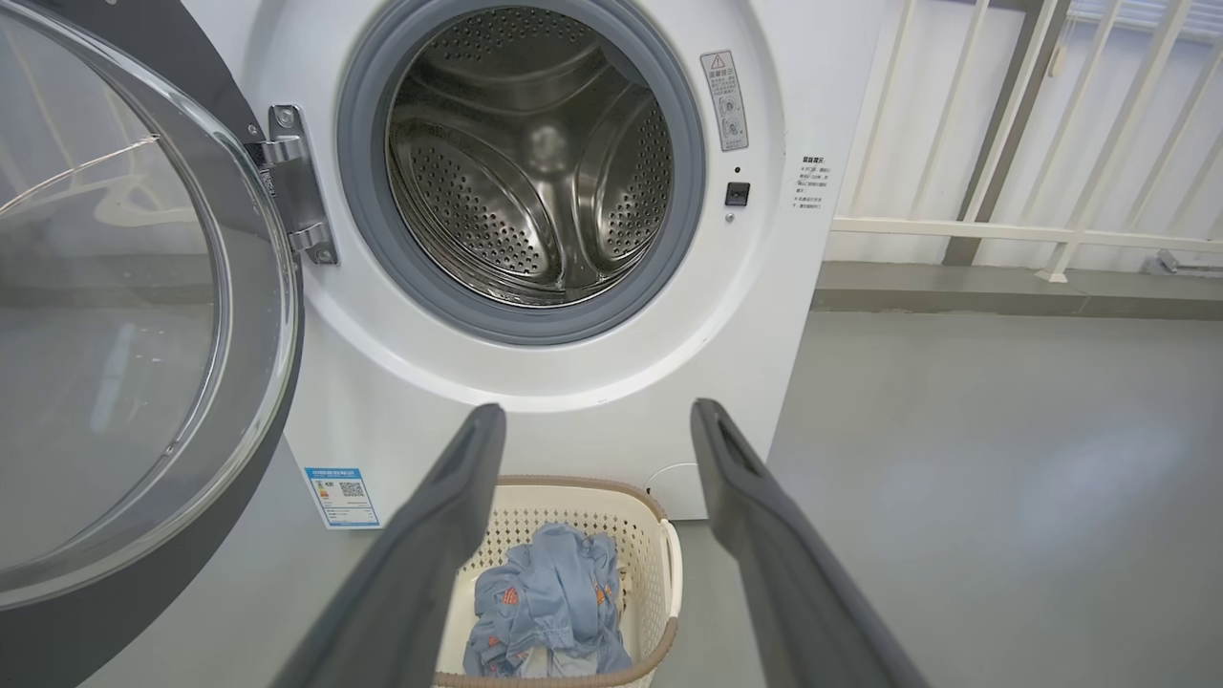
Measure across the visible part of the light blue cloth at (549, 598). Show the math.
True span ≈ 14.1 cm
Edges: (475, 601), (618, 596)
Span in the image = √((618 - 475)² + (601 - 596)²) = 143 px
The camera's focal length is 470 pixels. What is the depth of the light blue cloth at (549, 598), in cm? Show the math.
Depth = focal length · true span / span in the image = 470 · 14.1 / 143 = 46.3 cm
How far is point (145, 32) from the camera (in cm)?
24.2
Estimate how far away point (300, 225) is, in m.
0.411
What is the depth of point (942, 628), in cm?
53.6
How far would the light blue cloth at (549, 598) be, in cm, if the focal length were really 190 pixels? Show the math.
Depth = focal length · true span / span in the image = 190 · 14.1 / 143 = 18.7 cm
